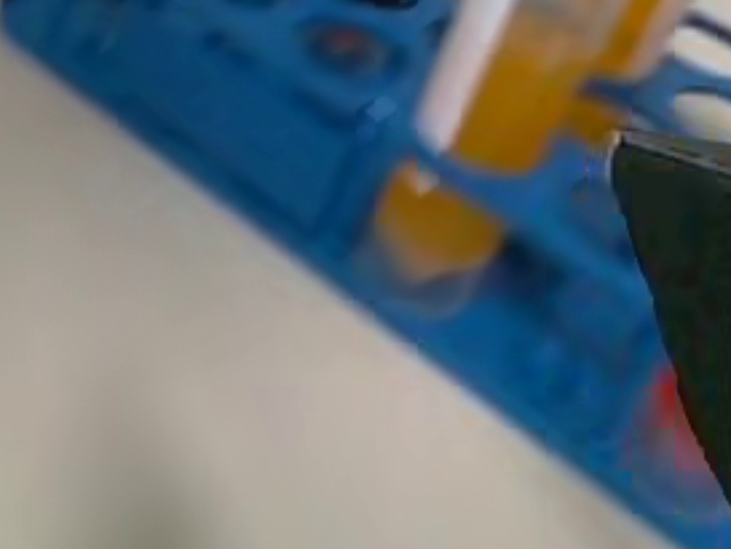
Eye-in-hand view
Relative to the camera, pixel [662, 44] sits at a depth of 25.8cm.
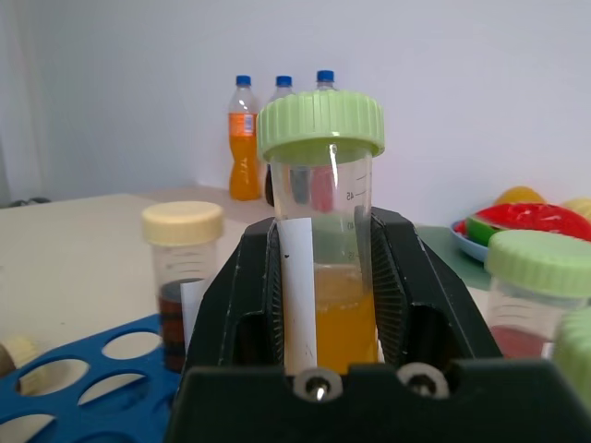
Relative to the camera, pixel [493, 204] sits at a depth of 51.9cm.
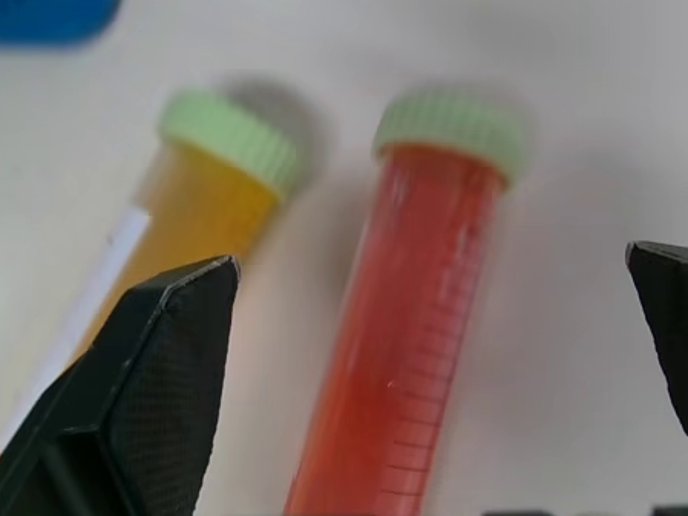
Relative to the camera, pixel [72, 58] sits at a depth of 17.7cm.
